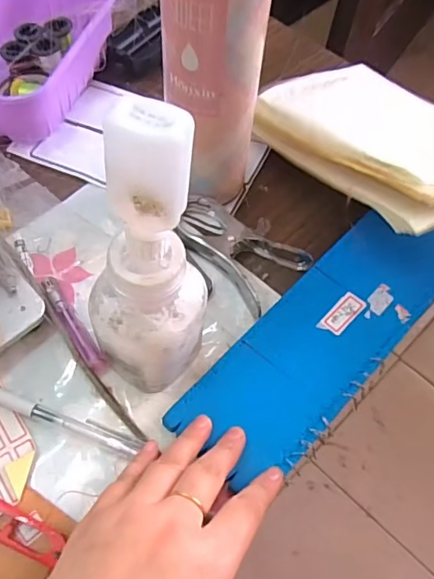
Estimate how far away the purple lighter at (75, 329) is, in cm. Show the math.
Endpoints: (46, 277), (101, 371)
Physical size ≈ 7.7 cm
Size in pixels = √((101 - 46)² + (371 - 277)²) = 109 px
Focal length ≈ 510 px
Distance from the camera = focal length · physical size / size in pixels = 510 · 7.7 / 109 = 36.0 cm
